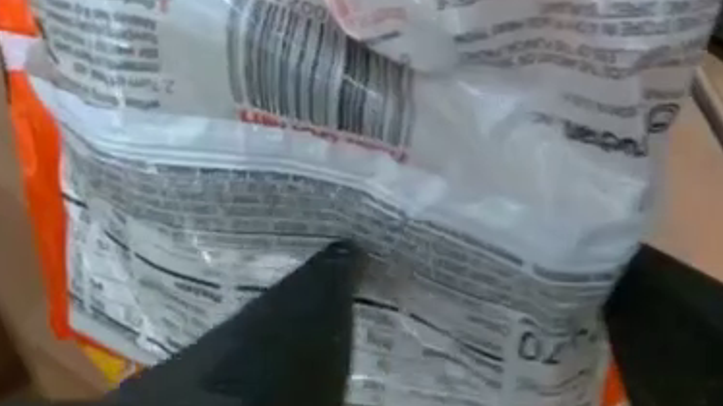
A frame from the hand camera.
Operator: Operator check: the orange packet located at (x=374, y=89) left or right of TCP?
Robot: Left.
